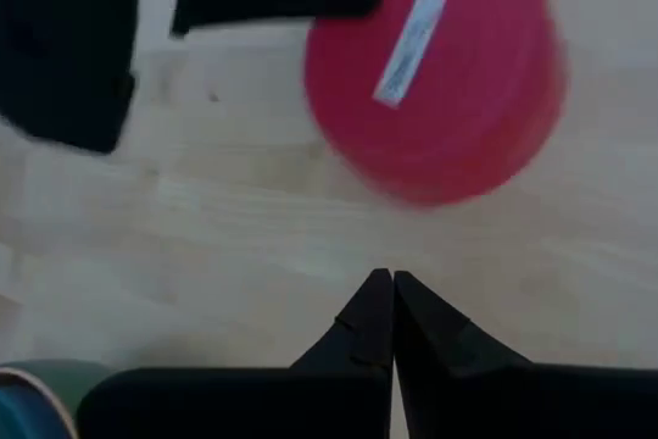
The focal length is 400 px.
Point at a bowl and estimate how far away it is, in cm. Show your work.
Pixel: (429, 99)
Endpoints: (435, 26), (435, 204)
Size in pixels = 204 - 26 = 178 px
True size ≈ 7.7 cm
Depth = focal length × true size / size in pixels = 400 × 7.7 / 178 = 17.3 cm
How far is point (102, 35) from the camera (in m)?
0.075
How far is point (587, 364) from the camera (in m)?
0.161
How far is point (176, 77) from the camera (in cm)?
27.2
